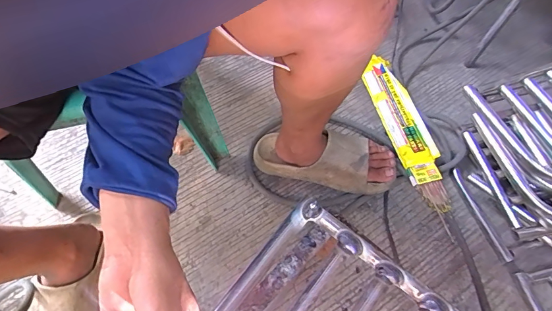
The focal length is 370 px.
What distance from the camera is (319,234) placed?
442 millimetres

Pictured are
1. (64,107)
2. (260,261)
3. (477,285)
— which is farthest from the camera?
(477,285)

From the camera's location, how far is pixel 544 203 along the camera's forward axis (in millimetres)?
624

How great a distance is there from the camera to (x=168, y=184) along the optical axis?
35.9 cm

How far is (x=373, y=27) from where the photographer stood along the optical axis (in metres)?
0.353

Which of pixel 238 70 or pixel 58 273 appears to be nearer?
pixel 58 273

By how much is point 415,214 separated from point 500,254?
0.535ft

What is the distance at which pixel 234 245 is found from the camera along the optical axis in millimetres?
738

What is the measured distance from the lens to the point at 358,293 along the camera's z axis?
26.72 inches

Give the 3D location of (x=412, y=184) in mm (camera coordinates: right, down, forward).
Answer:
(276, 58, 747)

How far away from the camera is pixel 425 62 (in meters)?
0.957

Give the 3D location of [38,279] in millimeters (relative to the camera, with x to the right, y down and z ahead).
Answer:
(-406, 212, 633)

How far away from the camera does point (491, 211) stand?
76.8 centimetres

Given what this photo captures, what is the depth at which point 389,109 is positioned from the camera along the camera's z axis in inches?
32.11

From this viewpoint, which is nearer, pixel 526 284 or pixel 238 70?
pixel 526 284

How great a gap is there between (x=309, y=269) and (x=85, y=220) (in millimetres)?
449

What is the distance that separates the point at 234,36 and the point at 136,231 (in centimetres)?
22.8

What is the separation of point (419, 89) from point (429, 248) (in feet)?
1.335

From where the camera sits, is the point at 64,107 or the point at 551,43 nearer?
the point at 64,107

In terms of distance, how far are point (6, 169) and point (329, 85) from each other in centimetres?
77.2

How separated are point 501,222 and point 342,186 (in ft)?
1.085

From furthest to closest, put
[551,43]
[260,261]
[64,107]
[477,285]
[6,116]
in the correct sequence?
[551,43]
[477,285]
[64,107]
[6,116]
[260,261]

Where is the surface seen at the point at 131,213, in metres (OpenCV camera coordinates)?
(-0.131, 0.053, 0.334)
